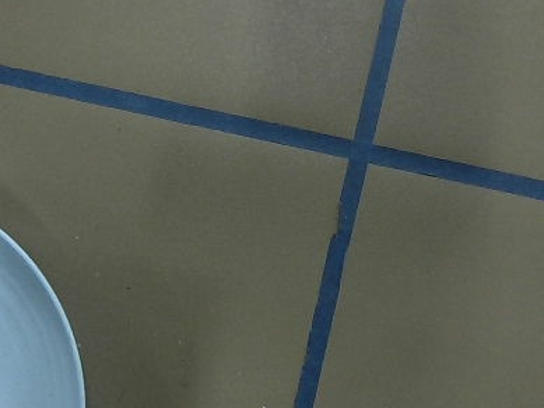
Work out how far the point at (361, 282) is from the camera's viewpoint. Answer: Approx. 33.6 centimetres.
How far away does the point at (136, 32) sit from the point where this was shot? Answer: Approx. 34.4 centimetres.
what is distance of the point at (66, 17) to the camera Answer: Approx. 34.3 centimetres.
